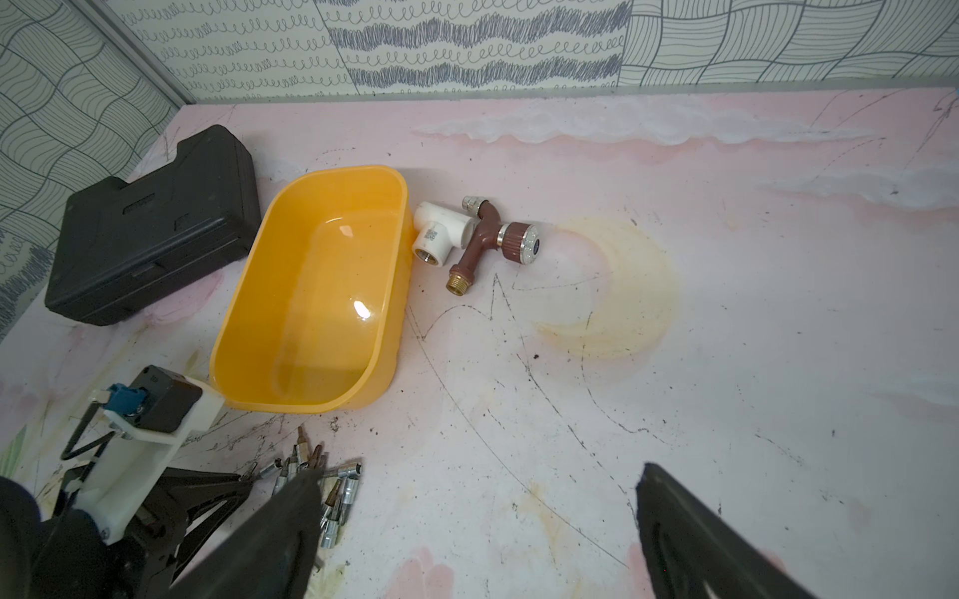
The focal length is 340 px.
1. Someone facing the camera is told to glance toward the shallow yellow plastic storage box at (307, 344). With 12 o'clock straight ahead, should they glance nearer 3 o'clock or 9 o'clock?
3 o'clock
2. If the camera panned left, would the shallow yellow plastic storage box at (307, 344)'s distance from the centre of the view grow?
No
